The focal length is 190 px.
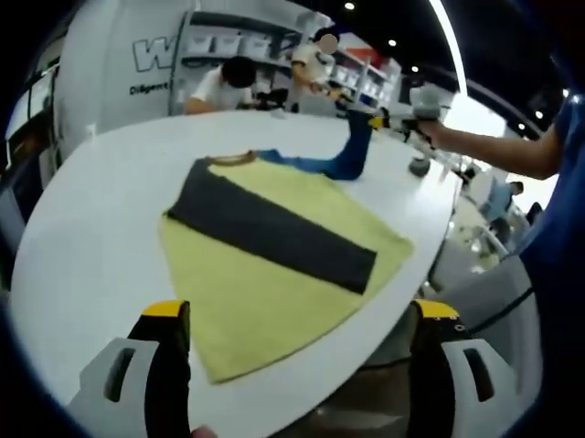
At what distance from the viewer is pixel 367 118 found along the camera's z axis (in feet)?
1.377

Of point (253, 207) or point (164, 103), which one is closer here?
point (253, 207)

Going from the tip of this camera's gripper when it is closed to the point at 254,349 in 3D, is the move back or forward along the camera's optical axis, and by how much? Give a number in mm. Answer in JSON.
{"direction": "forward", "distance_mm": 29}

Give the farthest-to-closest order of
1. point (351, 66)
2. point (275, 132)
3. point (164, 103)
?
point (351, 66) > point (164, 103) > point (275, 132)

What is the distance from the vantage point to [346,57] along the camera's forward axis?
2.301 metres

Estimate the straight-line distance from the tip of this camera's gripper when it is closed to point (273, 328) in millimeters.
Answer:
83

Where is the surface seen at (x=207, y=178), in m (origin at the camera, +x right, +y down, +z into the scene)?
(-0.178, -0.082, 0.354)

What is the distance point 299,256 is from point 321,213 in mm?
113

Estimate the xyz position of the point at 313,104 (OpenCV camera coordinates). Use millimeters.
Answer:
(141, -974, 1435)

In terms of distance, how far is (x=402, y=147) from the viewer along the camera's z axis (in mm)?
1373

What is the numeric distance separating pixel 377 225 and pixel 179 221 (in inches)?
13.89

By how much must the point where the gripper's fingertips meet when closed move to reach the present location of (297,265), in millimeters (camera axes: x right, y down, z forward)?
(3, 9, 124)

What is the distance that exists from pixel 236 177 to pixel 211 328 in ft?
0.983

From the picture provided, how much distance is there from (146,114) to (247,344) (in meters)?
2.763

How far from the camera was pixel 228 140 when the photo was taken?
1.821 ft

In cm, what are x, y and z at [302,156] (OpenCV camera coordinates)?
(1.5, -19.0, 56.3)

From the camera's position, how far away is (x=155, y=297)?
161 millimetres

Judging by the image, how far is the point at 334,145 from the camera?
0.755m

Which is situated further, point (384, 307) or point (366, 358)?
point (384, 307)

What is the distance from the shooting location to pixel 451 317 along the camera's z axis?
0.067m

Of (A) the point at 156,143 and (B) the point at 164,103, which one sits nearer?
(A) the point at 156,143

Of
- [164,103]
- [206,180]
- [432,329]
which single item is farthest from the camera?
[164,103]

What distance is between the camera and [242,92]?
3.795 ft

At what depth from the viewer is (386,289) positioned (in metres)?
0.243

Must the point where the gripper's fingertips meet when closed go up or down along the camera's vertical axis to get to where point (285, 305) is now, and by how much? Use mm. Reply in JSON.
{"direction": "down", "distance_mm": 44}

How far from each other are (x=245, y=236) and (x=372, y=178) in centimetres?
45.1

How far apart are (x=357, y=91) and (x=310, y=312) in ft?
12.412
